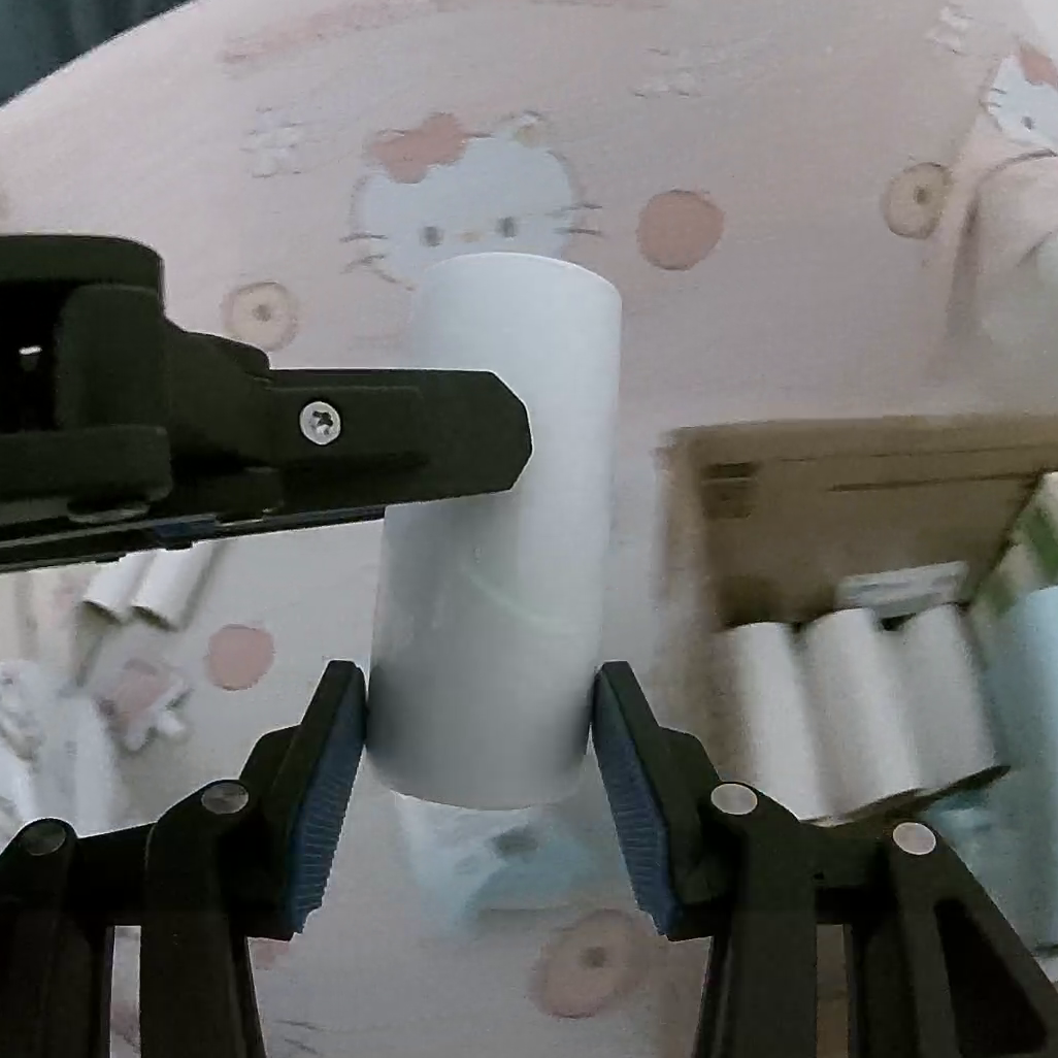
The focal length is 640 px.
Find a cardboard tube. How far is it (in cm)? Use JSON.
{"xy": [490, 585], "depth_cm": 10.9}
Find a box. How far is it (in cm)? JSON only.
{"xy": [770, 509], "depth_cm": 27.3}
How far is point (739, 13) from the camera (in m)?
0.355
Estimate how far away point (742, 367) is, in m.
0.510
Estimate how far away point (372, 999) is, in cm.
26.1
